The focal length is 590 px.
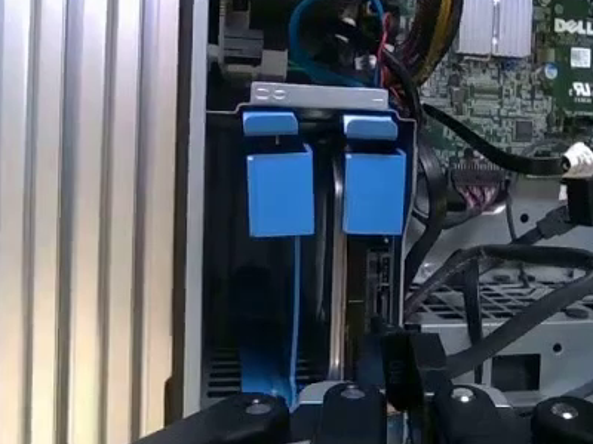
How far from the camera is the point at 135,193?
0.335 meters

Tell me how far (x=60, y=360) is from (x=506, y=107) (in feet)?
0.951

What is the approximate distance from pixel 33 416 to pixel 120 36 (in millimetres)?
216

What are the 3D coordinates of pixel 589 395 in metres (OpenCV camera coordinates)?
(0.130, 0.077, 0.255)

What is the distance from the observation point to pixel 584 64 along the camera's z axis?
1.079 feet

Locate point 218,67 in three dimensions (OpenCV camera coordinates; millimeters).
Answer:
(-26, -52, 196)

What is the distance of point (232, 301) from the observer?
33.6 cm

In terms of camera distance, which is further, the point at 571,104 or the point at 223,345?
the point at 571,104

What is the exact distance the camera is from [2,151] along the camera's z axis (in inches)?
12.77

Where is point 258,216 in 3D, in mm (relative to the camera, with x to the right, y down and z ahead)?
(-11, -2, 185)

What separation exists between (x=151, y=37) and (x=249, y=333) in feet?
0.564

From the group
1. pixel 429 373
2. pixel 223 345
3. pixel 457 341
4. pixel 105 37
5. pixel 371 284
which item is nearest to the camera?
pixel 429 373

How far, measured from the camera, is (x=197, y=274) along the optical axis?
0.576 feet

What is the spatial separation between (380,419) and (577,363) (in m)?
0.197

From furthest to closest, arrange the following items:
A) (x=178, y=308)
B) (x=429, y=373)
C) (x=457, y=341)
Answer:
(x=457, y=341), (x=178, y=308), (x=429, y=373)

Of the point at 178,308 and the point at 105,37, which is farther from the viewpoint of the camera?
the point at 105,37

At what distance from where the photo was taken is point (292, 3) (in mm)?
265

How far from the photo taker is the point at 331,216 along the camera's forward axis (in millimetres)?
198

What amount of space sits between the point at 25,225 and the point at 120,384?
0.103 meters

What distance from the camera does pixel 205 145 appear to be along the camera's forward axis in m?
0.171

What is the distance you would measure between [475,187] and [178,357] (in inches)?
8.29

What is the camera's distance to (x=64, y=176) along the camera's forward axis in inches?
13.00
